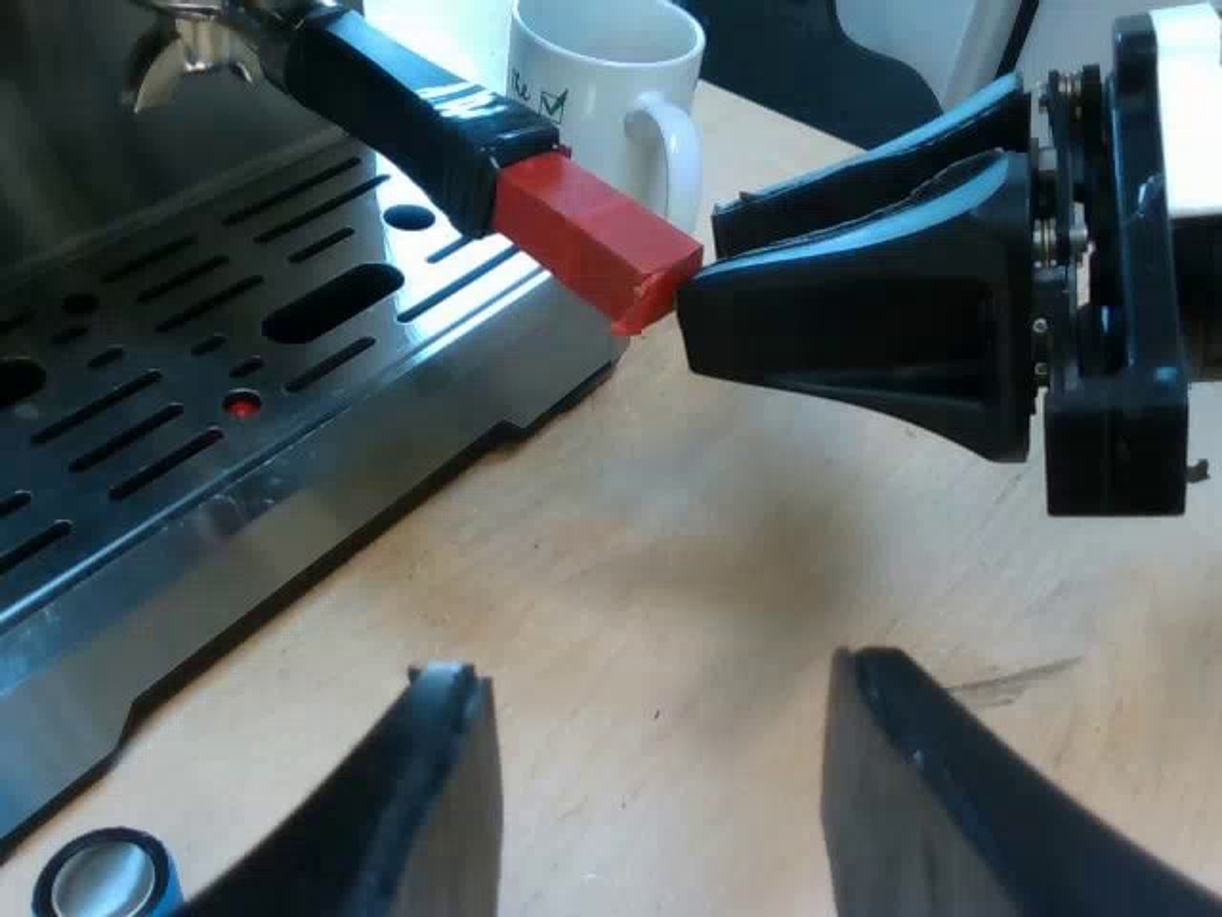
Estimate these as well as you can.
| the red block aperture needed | 1.0 inches. |
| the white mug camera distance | 18.0 inches. |
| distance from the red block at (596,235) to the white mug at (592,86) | 9.1 inches. |
